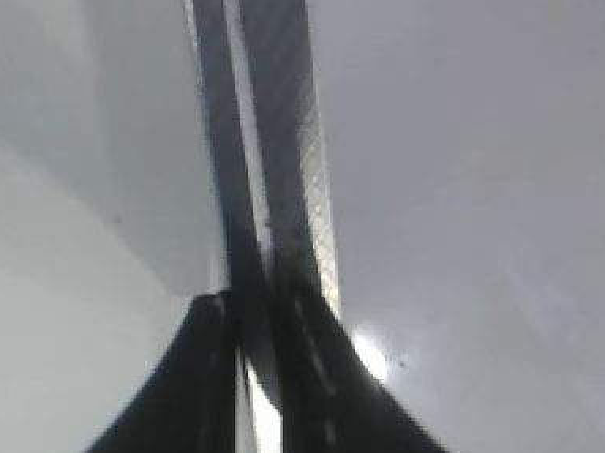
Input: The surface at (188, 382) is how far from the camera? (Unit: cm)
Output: 9 cm
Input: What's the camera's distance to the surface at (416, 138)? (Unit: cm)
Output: 12 cm
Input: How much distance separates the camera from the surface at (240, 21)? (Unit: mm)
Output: 109 mm
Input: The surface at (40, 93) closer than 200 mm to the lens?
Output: Yes
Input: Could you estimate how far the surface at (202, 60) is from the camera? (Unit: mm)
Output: 111 mm
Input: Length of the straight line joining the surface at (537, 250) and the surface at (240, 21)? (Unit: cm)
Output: 6 cm
